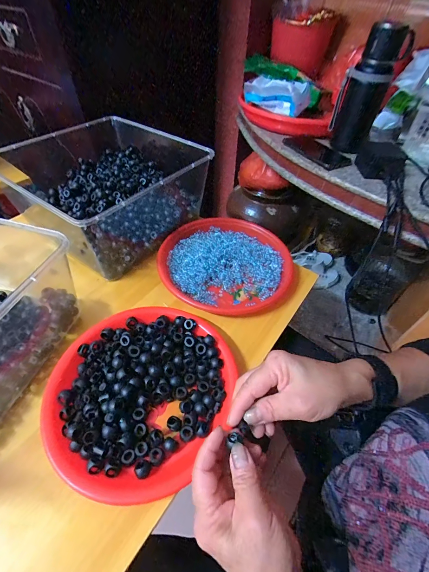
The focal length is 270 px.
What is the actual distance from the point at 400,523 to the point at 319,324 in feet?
2.667

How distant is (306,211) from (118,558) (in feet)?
3.494

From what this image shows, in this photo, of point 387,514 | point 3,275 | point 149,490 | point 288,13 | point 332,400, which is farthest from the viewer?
point 288,13

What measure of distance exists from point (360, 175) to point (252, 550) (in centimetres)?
65.9

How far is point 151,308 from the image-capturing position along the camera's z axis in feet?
1.366

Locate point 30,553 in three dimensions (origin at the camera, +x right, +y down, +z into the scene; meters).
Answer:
(-0.174, 0.254, 0.256)

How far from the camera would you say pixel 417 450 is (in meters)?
0.201

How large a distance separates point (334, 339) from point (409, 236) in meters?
0.345

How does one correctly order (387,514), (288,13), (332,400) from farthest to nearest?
(288,13) → (332,400) → (387,514)

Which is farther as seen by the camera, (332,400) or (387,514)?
(332,400)

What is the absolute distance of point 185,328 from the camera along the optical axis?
1.299 feet

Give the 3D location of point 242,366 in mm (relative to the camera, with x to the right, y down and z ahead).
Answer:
(41, 116, 390)

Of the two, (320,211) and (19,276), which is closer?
(19,276)

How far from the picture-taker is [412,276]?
835 millimetres

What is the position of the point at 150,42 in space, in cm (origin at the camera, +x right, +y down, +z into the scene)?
(-19.8, -74.7, 83.0)

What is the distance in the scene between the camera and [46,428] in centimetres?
30.0

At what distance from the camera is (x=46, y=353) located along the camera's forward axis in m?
0.369

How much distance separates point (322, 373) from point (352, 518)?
4.28 inches

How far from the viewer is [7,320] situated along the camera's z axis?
40.0 centimetres

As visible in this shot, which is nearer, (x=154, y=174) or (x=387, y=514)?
(x=387, y=514)

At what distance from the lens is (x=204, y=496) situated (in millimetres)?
224

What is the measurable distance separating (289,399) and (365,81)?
0.688 metres

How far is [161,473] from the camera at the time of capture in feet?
0.938
